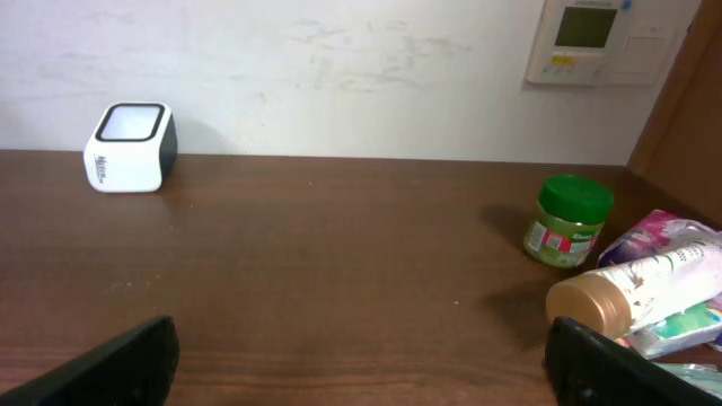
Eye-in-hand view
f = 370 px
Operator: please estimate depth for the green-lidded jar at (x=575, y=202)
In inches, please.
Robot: It's 13.8 inches away.
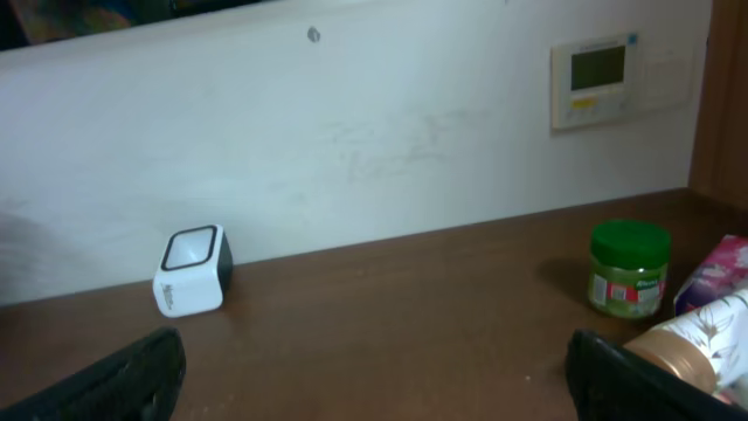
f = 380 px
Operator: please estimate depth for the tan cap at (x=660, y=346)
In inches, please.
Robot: It's 9.5 inches away.
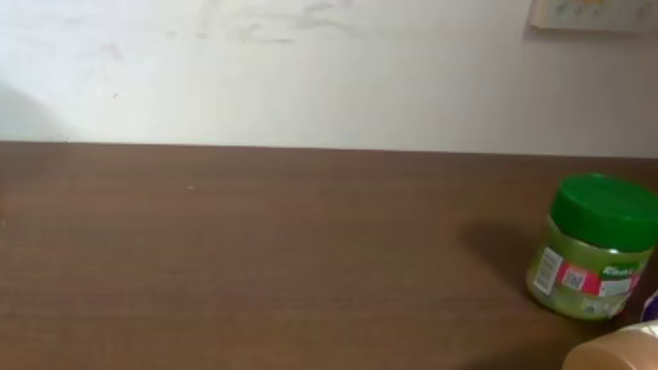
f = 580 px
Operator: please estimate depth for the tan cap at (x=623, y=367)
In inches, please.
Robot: It's 9.6 inches away.
